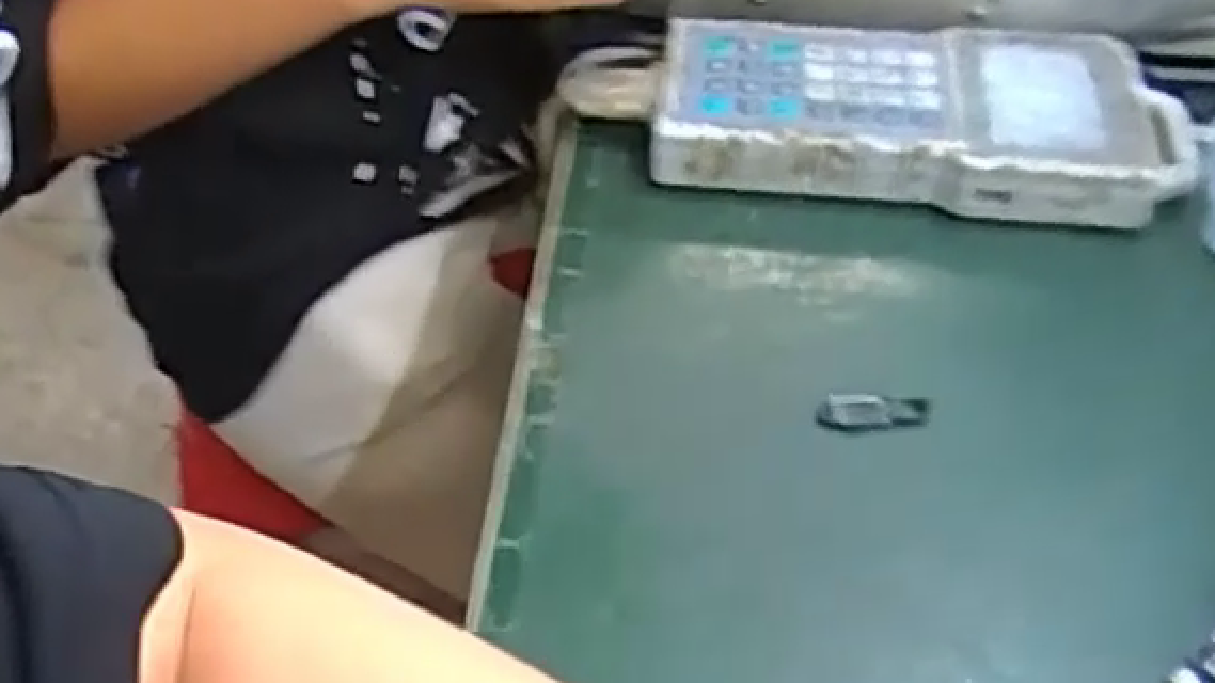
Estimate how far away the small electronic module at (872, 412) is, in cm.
48.1
